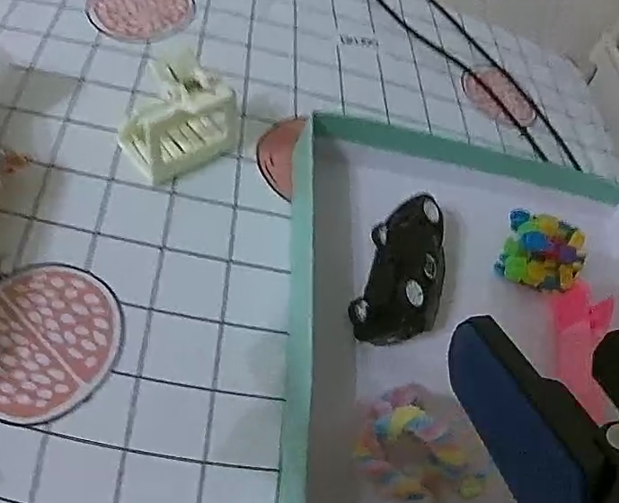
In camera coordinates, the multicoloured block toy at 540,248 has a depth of 258 millimeters.
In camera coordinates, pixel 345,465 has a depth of 210 millimeters.
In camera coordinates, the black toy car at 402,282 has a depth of 219 millimeters.
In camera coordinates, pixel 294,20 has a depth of 342 millimeters.
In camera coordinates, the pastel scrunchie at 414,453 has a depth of 188 millimeters.
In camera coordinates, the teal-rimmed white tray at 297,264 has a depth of 233 millimeters.
